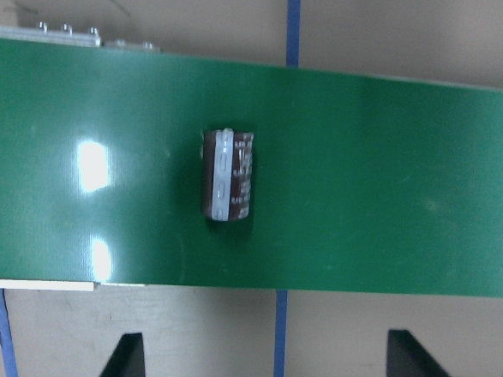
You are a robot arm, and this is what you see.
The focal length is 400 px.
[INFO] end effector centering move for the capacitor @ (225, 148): 0.6 inches left; 3.1 inches up.
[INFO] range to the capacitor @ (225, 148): 9.6 inches.
